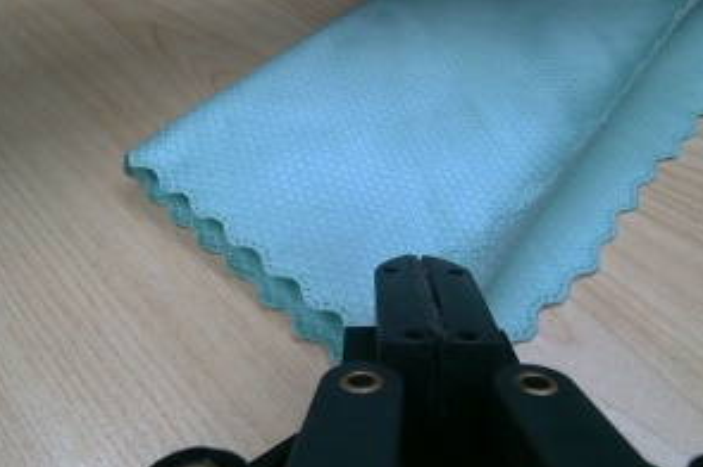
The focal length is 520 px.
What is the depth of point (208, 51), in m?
0.199
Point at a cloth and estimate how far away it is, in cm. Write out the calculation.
Position in the image: (456, 132)
Opposite edges: (137, 177), (651, 177)
Size in pixels = 651 − 137 = 514 px
Physical size ≈ 15.5 cm
Distance = focal length × physical size / size in pixels = 520 × 15.5 / 514 = 15.7 cm
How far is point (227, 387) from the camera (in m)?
0.120
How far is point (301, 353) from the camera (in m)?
0.125
